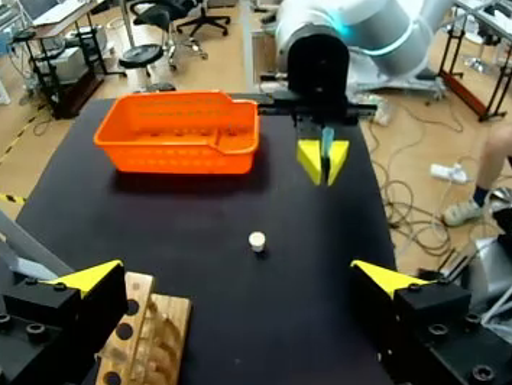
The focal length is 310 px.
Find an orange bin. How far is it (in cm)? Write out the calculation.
Location: (182, 132)
Opposite edges: (97, 132), (258, 132)
Size in pixels = 258 − 97 = 161 px
Real size ≈ 32.0 cm
Distance = focal length × real size / size in pixels = 310 × 32.0 / 161 = 61.6 cm
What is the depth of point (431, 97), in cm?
197.4
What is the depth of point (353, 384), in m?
0.28
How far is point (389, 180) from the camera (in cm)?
146.6
